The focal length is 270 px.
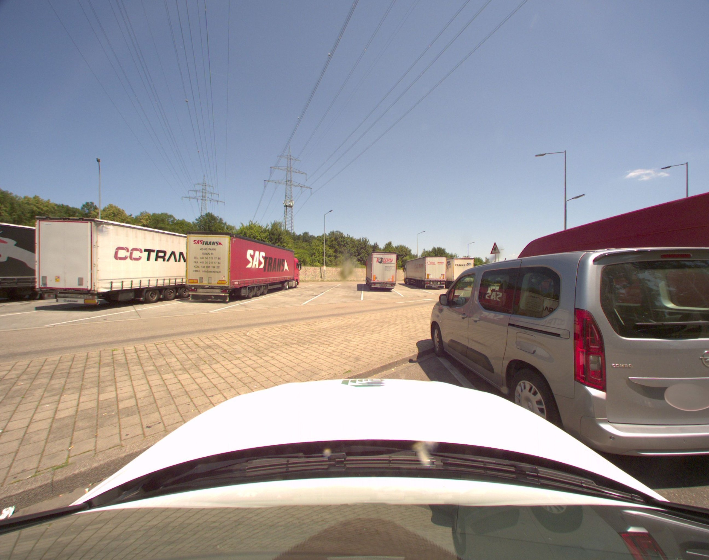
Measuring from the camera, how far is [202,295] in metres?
15.2

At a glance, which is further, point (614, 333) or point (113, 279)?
point (113, 279)

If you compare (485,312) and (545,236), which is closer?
(485,312)

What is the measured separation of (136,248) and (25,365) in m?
11.3

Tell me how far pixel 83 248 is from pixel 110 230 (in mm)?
1208

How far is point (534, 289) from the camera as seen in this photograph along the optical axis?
2.87 meters

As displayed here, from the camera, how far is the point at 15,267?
13730 millimetres

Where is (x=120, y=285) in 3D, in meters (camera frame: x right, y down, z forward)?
(-11.41, 0.35, 12.64)

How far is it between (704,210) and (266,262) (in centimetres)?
2084

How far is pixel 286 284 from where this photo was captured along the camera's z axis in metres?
26.2

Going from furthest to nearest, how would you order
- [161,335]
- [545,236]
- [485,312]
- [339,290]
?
[339,290], [161,335], [545,236], [485,312]

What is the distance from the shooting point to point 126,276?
12936mm

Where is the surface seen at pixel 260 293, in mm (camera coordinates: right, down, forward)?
(-7324, 1082, 19629)

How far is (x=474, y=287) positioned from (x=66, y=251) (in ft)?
53.2

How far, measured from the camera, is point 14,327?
8.67 m

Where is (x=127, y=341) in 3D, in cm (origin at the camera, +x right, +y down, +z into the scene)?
(-550, 148, 630)

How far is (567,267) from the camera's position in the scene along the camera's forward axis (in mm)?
2228

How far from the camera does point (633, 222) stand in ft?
13.1

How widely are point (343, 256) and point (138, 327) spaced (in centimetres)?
4908

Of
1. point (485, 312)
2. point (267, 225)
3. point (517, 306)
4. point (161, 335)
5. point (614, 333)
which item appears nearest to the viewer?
point (614, 333)

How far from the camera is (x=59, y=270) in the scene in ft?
37.7

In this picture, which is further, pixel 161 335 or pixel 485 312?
pixel 161 335

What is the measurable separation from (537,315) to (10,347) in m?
10.1
